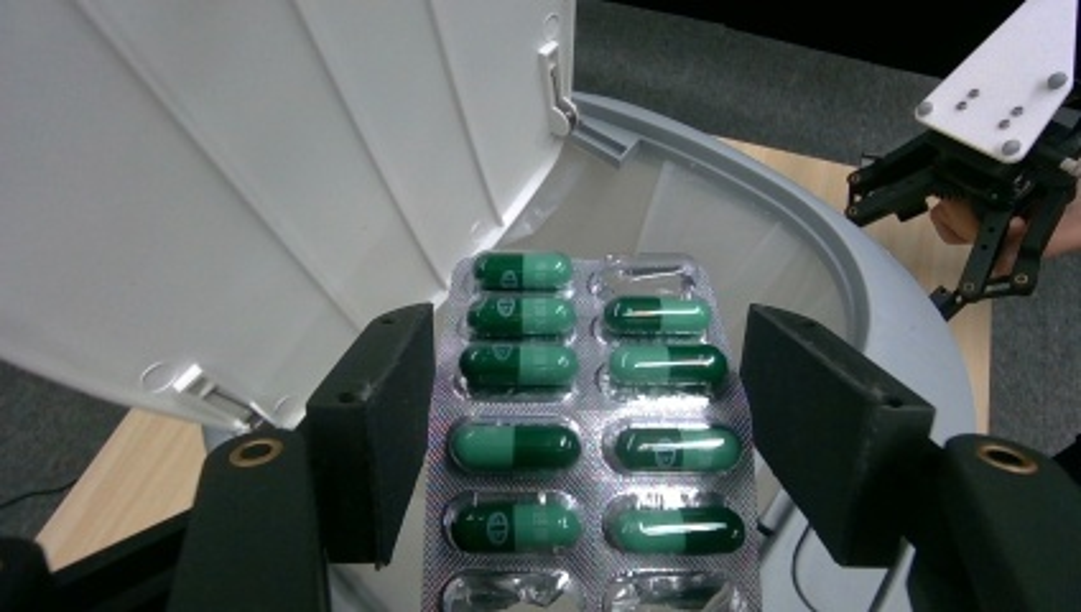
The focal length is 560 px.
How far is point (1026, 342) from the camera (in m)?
1.062
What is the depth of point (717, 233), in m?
0.202
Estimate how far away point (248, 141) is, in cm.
11.9
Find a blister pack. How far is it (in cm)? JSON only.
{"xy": [590, 447], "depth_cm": 8.6}
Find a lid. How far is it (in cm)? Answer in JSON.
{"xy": [271, 154], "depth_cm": 12.5}
